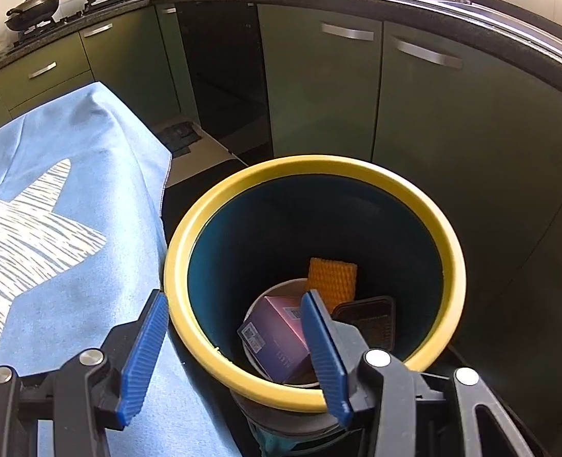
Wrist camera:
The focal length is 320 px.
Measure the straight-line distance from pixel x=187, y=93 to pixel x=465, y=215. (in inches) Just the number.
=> 52.9
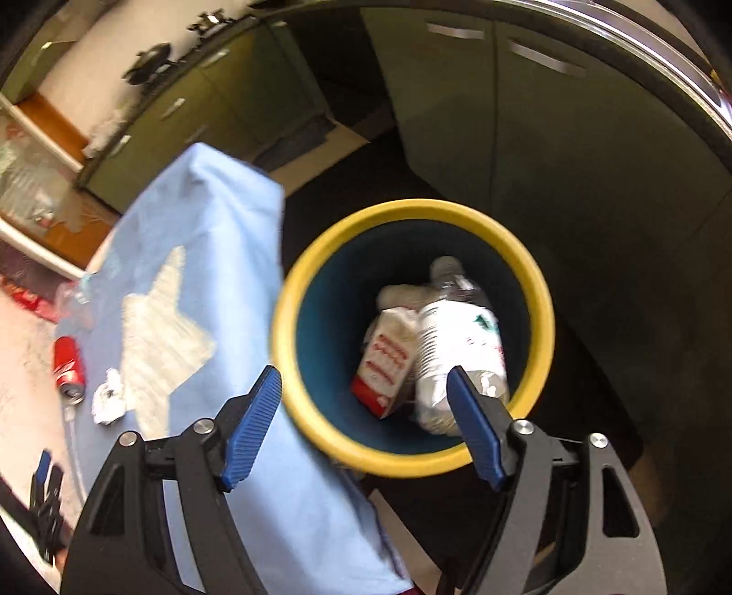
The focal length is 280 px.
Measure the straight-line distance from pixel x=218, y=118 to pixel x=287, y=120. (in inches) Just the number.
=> 16.3
